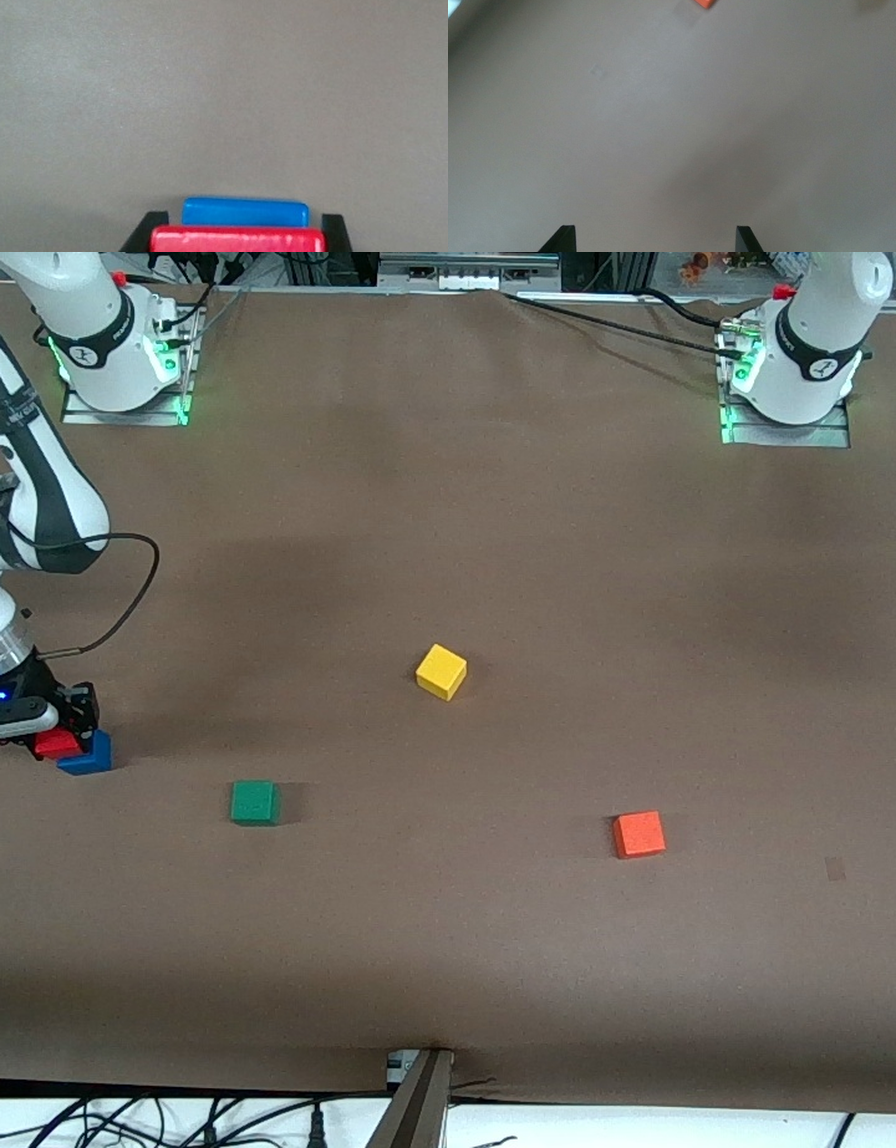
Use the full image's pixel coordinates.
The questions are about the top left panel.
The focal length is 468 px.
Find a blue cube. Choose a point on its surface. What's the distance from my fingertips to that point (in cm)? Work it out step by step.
Where the fingertips would meet: at (246, 240), depth ≈ 16.4 cm
Blue cube: at (246, 211), depth ≈ 18.2 cm
Ahead = object depth - fingertip depth = 18.2 - 16.4 = 1.8 cm
Right of the fingertips ≈ -0.1 cm
Down from the fingertips ≈ -0.5 cm
Straight-line distance = sqrt(ahead^2 + right^2 + down^2) = sqrt(1.8^2 + (-0.1)^2 + (-0.5)^2) = 1.9 cm
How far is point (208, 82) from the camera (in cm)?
23.9
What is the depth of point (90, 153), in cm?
22.8
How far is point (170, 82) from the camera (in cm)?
23.8
